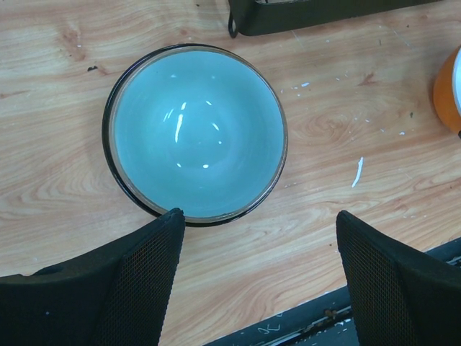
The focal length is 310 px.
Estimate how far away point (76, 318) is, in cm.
6.4
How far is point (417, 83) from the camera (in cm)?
35.3
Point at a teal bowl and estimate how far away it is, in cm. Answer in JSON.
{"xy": [194, 122], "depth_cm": 24.7}
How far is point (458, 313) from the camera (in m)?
0.057
